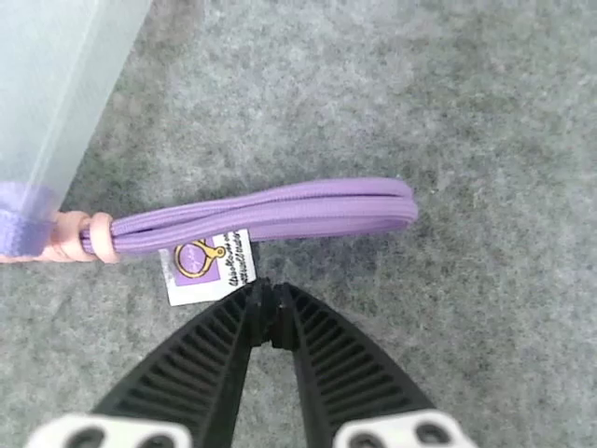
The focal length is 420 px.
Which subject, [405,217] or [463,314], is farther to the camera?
[463,314]

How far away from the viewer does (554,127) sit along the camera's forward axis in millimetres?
143

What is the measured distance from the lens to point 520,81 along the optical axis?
0.145m

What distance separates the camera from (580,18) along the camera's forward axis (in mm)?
148

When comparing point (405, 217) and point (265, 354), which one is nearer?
point (405, 217)

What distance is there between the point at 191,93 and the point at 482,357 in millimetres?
129

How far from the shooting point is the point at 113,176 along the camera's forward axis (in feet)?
0.461

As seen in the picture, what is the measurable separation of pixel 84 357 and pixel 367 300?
92mm

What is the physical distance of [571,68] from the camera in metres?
0.146

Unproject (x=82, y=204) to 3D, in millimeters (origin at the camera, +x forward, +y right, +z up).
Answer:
(139, -74, 7)

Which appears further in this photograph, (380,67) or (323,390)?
(380,67)

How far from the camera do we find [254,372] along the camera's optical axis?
0.134m

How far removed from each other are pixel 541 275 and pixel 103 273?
14.2 centimetres

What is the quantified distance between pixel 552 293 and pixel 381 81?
0.090m

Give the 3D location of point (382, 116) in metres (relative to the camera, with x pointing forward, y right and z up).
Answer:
(0.144, 0.026, 0.037)

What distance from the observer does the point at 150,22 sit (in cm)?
14.7

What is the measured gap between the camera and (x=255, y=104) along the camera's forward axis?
144 millimetres

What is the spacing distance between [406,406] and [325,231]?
0.052 m

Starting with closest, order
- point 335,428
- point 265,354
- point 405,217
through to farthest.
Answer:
point 335,428 → point 405,217 → point 265,354

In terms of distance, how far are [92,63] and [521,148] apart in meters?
0.134

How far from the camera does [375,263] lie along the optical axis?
5.42 inches

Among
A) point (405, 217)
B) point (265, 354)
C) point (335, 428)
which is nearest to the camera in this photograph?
point (335, 428)

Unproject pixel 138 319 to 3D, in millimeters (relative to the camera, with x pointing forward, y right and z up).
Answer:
(135, -54, -30)
